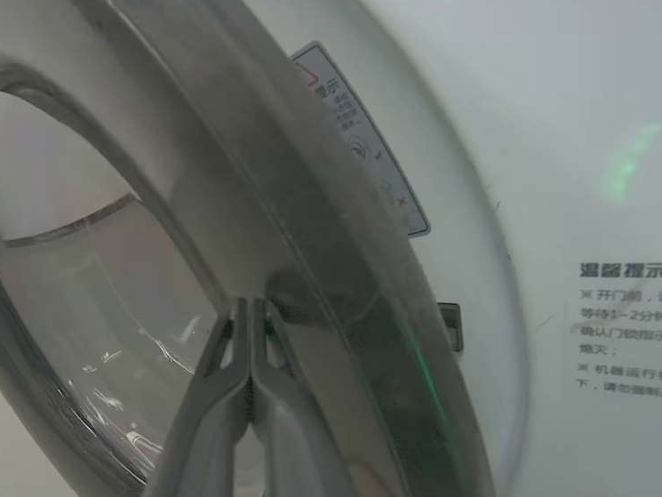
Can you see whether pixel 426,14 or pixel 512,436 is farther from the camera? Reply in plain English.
Pixel 512,436 is further away.
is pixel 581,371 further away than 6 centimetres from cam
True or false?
True.
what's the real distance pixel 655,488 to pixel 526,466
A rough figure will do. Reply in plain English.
Roughly 3 centimetres.
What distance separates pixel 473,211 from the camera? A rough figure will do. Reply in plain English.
Pixel 473,211 sits about 13 centimetres away.
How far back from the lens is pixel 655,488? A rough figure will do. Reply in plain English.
Roughly 14 centimetres.
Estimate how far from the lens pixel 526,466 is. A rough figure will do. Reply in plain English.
About 16 centimetres from the camera.
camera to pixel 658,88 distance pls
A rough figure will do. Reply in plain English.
Approximately 10 centimetres.
